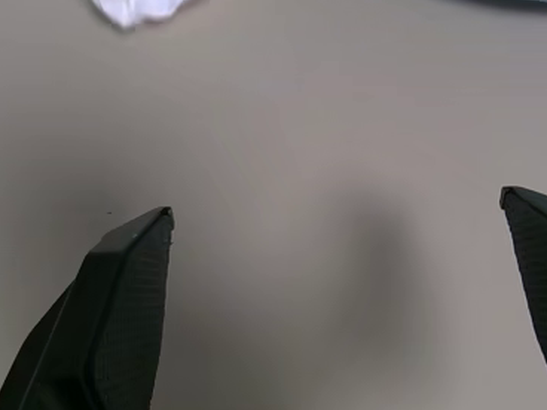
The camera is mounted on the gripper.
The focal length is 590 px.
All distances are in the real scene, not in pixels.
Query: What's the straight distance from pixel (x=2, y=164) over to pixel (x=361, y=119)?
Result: roughly 114 millimeters
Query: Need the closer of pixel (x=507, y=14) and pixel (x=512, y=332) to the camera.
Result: pixel (x=512, y=332)
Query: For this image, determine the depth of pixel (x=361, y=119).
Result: roughly 194 millimeters
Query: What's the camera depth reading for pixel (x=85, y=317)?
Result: roughly 90 millimeters
